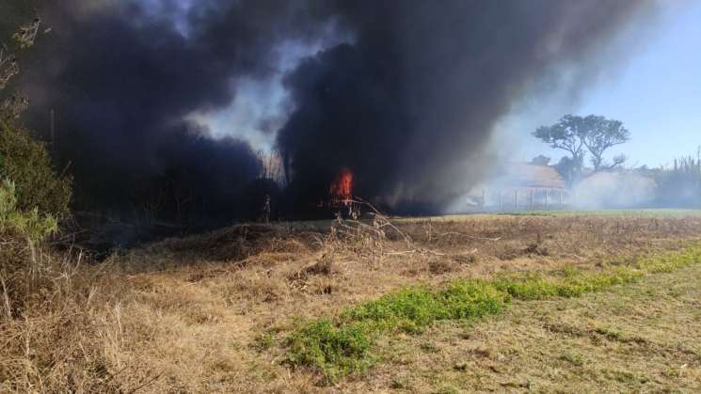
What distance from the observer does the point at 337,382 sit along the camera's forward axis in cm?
377

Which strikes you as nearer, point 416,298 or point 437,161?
point 416,298

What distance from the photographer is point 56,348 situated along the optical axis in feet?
10.3

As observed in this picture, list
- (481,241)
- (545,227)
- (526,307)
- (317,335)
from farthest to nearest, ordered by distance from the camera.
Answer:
(545,227), (481,241), (526,307), (317,335)

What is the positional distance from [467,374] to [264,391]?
72.1 inches

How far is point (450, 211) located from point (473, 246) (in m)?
19.4

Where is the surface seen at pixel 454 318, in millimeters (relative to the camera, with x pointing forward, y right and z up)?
(5547, 1380, -1618)

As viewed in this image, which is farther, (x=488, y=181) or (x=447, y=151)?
(x=488, y=181)

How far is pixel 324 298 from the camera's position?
6.59m

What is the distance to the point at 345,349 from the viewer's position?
443cm

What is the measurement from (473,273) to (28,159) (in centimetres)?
819

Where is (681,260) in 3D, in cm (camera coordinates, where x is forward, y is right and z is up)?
(941, 749, -143)

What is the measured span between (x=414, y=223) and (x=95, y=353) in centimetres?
1442

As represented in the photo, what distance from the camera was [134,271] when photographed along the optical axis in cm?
884

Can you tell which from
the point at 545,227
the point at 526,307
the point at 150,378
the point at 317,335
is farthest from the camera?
the point at 545,227

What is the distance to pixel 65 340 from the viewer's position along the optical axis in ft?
10.5

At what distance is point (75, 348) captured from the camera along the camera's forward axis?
3193 millimetres

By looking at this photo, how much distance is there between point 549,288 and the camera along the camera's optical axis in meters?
6.89

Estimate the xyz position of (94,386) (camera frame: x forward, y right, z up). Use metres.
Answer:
(3.04, -1.87, -1.39)

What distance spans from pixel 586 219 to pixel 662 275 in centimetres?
1278

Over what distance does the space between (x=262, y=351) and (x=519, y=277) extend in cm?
530

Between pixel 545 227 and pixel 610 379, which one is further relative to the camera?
pixel 545 227

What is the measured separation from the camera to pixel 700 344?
4.46 meters
